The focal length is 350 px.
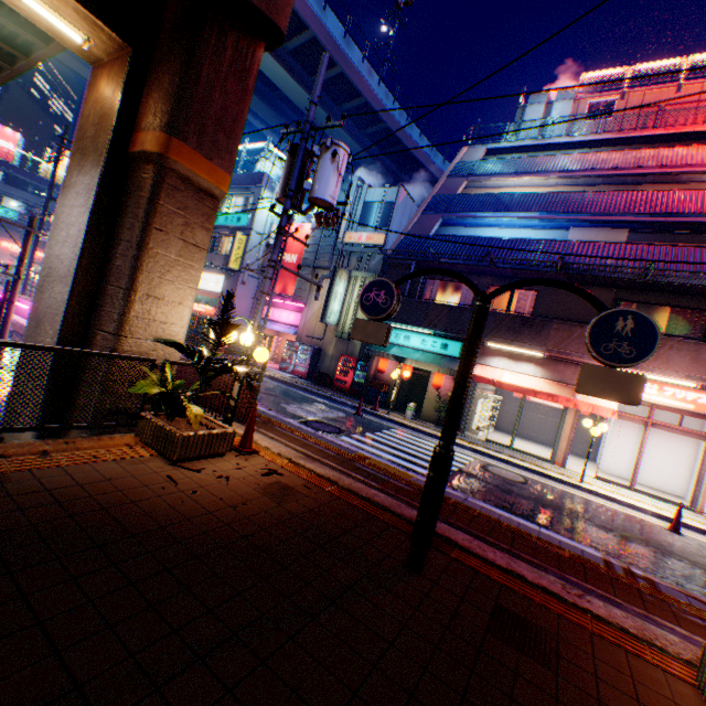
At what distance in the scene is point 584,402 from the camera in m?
12.8

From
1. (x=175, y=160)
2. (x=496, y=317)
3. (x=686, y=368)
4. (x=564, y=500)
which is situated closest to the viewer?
(x=175, y=160)

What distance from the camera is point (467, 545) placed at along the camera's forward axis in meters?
4.72

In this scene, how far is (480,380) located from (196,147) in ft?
41.4

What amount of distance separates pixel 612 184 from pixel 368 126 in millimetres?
25842

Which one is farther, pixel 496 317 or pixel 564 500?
pixel 496 317

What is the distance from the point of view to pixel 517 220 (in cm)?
1650

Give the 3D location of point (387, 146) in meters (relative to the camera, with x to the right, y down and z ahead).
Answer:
(3.75, -22.34, 38.12)

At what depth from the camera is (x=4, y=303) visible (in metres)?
11.1

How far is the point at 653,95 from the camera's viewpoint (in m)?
18.6

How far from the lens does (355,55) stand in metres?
29.7

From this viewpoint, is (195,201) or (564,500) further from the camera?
(564,500)

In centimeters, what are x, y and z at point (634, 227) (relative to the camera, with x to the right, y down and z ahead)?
(1195, -531, 1496)

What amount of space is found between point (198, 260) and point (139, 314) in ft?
4.96

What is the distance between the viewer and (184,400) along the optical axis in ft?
17.3

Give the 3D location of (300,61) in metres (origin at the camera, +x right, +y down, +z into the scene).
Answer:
(-4.34, -24.19, 29.27)

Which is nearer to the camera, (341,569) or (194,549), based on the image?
(194,549)

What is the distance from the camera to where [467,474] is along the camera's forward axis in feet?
32.9

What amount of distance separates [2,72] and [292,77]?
2141cm

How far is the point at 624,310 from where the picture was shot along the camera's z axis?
10.7ft

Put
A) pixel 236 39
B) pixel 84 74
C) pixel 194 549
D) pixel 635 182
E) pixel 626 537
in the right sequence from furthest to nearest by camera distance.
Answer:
pixel 84 74, pixel 635 182, pixel 626 537, pixel 236 39, pixel 194 549

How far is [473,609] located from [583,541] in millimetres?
5278

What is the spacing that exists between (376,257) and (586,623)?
1934 centimetres
